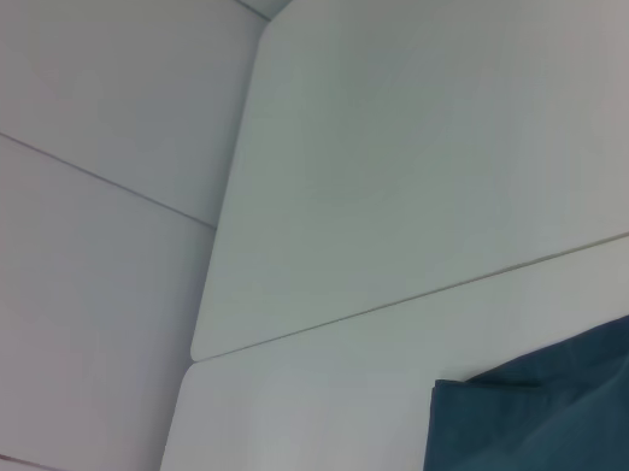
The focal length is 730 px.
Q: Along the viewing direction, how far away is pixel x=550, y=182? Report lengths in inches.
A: 22.1
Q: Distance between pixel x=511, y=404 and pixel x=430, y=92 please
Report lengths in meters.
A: 0.353
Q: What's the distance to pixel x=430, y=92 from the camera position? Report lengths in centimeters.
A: 74.5
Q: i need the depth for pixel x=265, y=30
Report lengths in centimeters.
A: 121.3
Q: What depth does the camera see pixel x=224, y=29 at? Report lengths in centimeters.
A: 117.6
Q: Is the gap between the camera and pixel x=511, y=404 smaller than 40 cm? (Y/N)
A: N.
